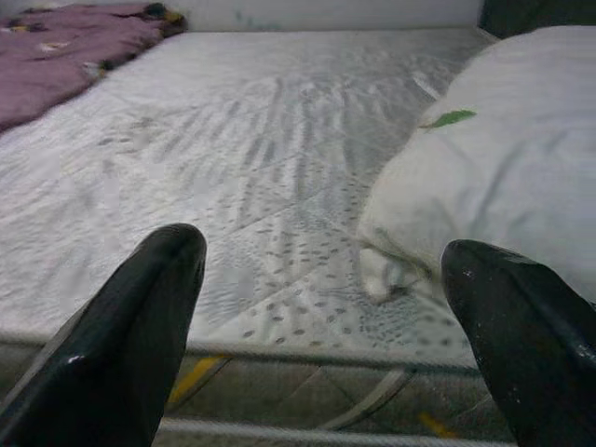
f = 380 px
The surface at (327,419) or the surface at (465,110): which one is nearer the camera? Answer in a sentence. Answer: Measured from the camera, the closer of the surface at (327,419) and the surface at (465,110) is the surface at (327,419).
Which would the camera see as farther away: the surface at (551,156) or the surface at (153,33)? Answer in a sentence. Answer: Of the surface at (551,156) and the surface at (153,33), the more distant from the viewpoint is the surface at (153,33).
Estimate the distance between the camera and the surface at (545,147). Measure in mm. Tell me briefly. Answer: The surface at (545,147) sits 268mm from the camera.
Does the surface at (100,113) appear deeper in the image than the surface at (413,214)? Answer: yep
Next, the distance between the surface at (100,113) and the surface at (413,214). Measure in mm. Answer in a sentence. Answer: Measured in 3D, the distance from the surface at (100,113) to the surface at (413,214) is 685mm.
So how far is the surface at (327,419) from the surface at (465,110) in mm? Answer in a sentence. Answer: A string stretched from the surface at (327,419) to the surface at (465,110) would measure 296mm.
